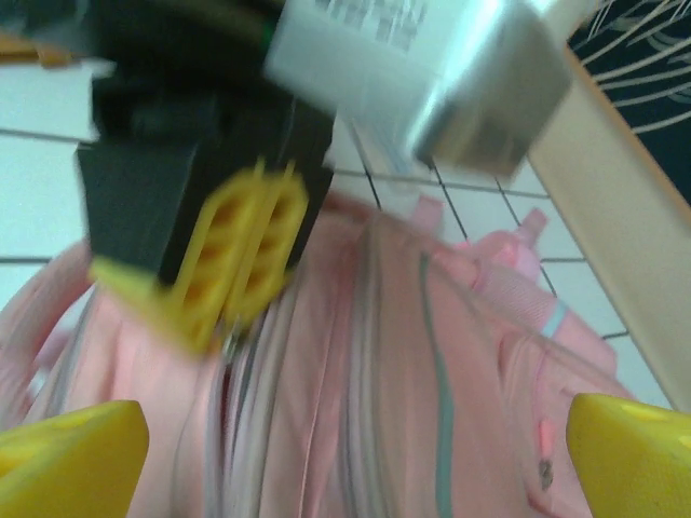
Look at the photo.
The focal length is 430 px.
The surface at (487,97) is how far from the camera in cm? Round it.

6

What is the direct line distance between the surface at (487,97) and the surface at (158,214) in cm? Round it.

8

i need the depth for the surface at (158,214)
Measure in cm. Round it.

10

